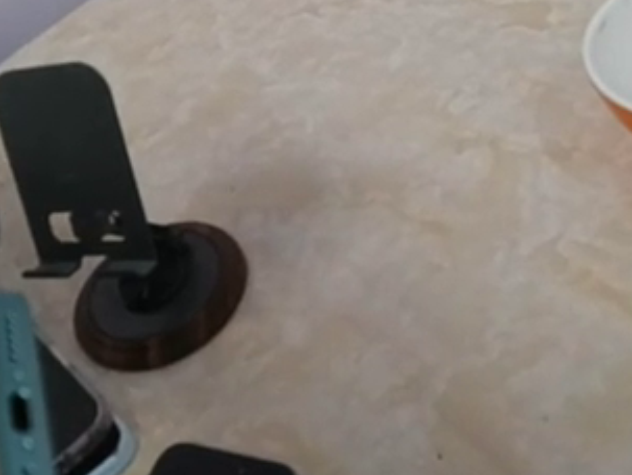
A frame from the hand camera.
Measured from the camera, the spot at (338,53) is 63.5 cm away.
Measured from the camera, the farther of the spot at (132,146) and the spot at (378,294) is the spot at (132,146).
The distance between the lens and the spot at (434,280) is 48.7 cm.
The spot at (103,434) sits 46.4 cm from the camera.
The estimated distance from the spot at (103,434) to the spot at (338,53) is 28.4 cm.
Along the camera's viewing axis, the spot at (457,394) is 44.0 cm out.
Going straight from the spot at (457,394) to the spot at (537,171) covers 13.1 cm.
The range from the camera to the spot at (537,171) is 51.3 cm.
